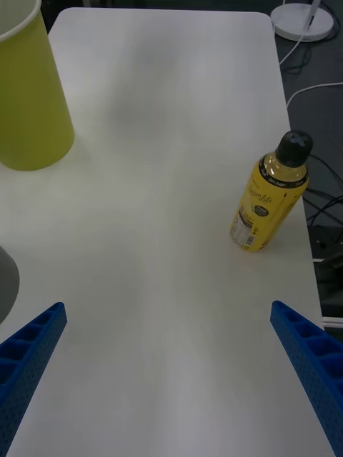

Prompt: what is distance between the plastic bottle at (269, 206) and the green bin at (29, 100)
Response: 376 mm

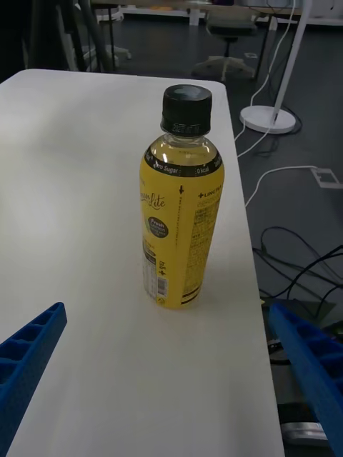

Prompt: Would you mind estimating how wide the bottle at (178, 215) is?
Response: 59 mm

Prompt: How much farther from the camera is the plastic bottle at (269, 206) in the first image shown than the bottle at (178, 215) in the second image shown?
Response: 130 mm

